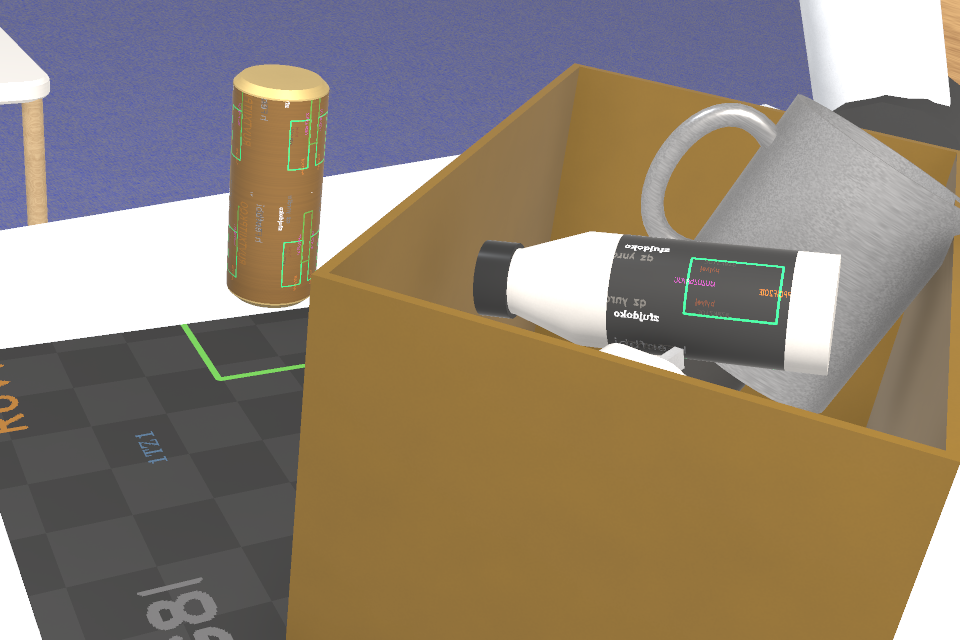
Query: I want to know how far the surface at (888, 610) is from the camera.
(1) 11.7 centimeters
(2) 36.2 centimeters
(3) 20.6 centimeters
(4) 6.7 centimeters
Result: 2
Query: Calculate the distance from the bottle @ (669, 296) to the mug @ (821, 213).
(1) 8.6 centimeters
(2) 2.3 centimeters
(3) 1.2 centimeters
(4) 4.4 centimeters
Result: 1
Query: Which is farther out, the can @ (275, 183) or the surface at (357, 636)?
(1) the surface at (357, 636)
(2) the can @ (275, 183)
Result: 2
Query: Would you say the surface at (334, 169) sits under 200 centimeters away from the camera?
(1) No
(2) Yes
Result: 1
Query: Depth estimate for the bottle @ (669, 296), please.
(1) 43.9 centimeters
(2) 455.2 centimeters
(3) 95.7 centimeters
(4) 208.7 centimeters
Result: 1
